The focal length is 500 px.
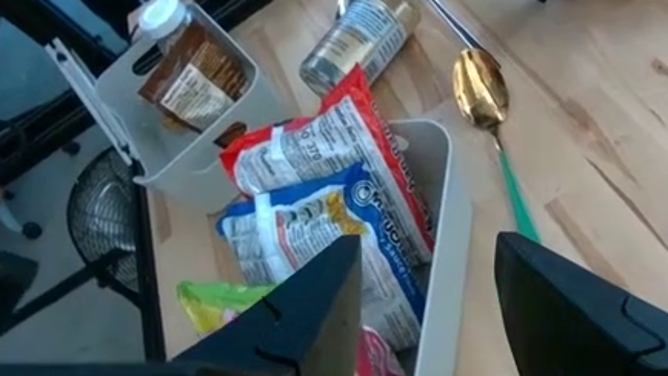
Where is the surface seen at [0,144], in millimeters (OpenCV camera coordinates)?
(-429, -58, 700)

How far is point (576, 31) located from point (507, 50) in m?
0.056

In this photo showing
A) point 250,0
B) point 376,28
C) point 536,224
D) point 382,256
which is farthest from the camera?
point 250,0

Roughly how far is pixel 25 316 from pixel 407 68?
6.399 feet

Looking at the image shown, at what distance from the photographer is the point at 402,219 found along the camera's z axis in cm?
32.7

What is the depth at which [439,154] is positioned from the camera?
1.057 feet

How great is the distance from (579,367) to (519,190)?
0.291 m

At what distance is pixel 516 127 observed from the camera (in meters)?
0.371

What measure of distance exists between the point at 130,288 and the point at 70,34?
36.59 inches

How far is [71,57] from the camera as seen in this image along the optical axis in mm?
570

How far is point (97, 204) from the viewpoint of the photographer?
3.832 feet

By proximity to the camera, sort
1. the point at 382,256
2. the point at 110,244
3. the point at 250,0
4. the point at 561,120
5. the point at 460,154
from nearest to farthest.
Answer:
the point at 382,256, the point at 561,120, the point at 460,154, the point at 250,0, the point at 110,244

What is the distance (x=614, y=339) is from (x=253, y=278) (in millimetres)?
264

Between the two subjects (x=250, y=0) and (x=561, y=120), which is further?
(x=250, y=0)

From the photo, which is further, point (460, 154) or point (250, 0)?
point (250, 0)

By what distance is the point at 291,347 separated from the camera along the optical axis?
0.207ft

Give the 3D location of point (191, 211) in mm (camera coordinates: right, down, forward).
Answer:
(-134, 22, 499)

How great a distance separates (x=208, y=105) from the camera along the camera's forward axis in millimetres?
437

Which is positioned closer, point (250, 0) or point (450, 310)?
point (450, 310)

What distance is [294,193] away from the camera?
31.1cm

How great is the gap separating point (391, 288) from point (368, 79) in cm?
20.3

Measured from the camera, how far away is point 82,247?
1221 millimetres

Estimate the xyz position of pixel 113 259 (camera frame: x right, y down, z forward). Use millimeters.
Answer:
(-522, 170, 1268)
